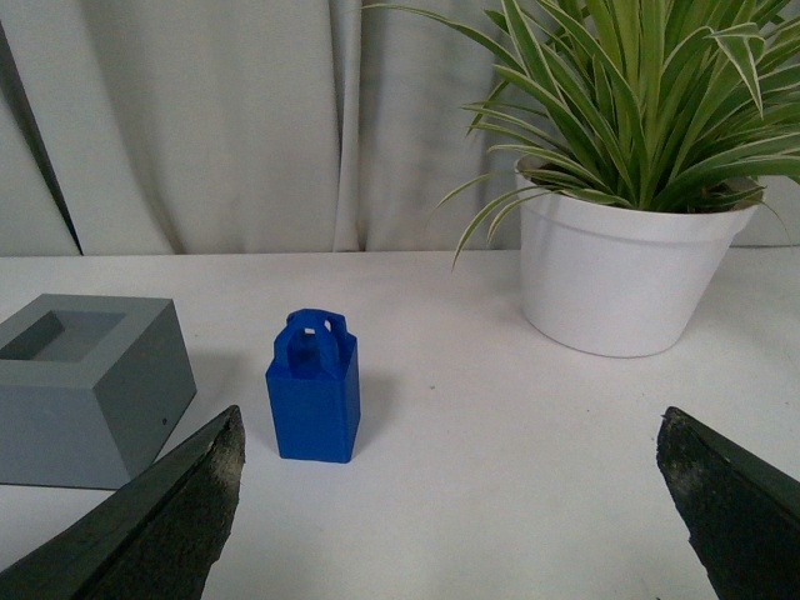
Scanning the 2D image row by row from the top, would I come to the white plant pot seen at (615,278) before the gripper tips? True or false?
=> True.
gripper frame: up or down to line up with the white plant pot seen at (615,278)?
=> In gripper coordinates, the vertical direction toward the white plant pot seen at (615,278) is down.
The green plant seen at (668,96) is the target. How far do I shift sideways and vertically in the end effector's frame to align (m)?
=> The in-plane displacement from the gripper axis to the green plant seen at (668,96) amounts to 0.168 metres right and 0.026 metres up.
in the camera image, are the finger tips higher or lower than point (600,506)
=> In the camera image, the finger tips appear higher than point (600,506).
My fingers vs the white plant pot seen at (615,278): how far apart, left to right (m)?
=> For the white plant pot seen at (615,278): 0.152 metres right.
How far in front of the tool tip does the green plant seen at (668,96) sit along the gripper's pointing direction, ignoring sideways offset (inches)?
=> 10.9 inches from the fingertips.
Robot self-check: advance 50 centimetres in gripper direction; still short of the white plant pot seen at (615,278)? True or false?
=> False
